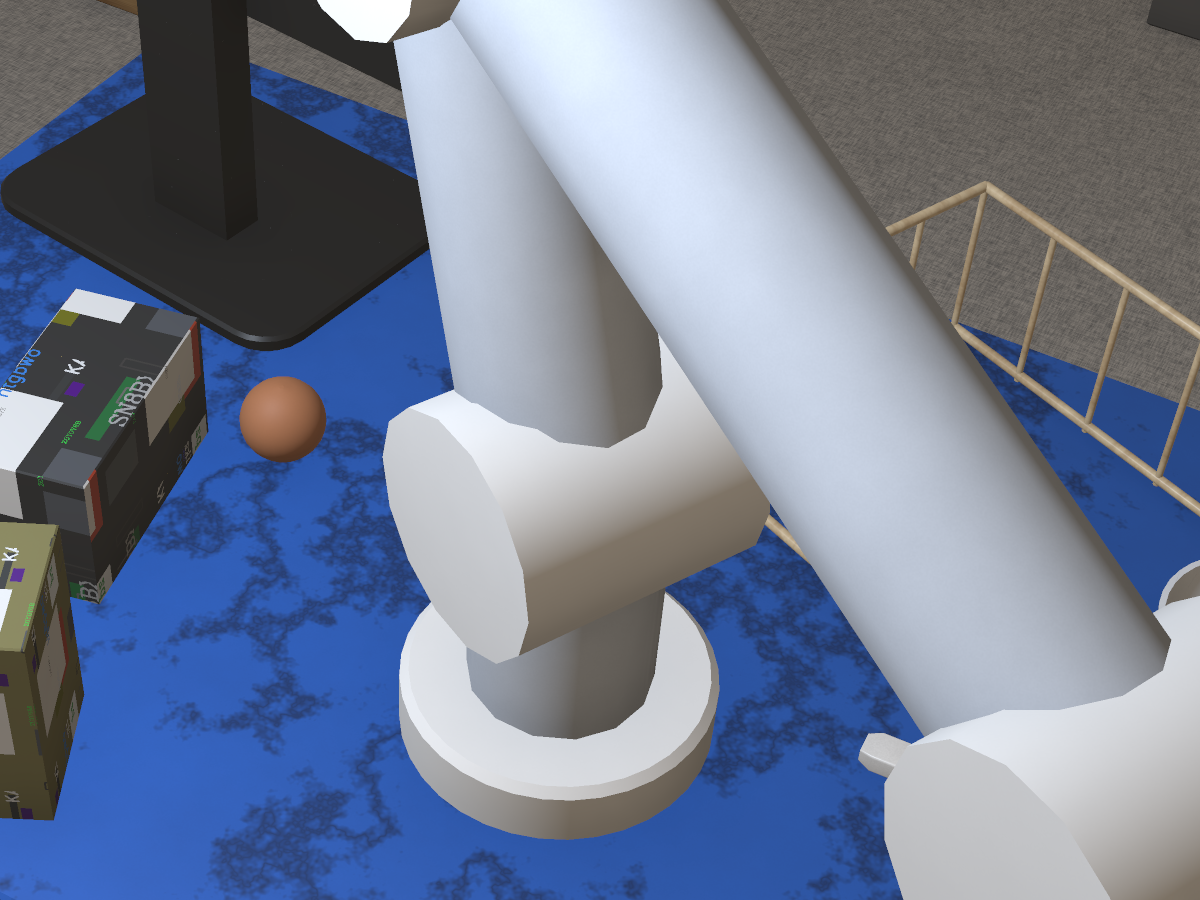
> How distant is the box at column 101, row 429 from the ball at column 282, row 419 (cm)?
Roughly 10.2 centimetres.
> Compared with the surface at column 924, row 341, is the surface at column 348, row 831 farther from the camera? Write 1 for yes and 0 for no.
1
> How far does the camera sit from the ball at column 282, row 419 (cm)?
I'd say 105.0 centimetres.
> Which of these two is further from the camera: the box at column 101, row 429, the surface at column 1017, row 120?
The surface at column 1017, row 120 is further away.
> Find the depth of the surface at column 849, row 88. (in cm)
Depth: 251.5 centimetres.
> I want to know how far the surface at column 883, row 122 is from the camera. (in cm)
Close to 246.8 centimetres.
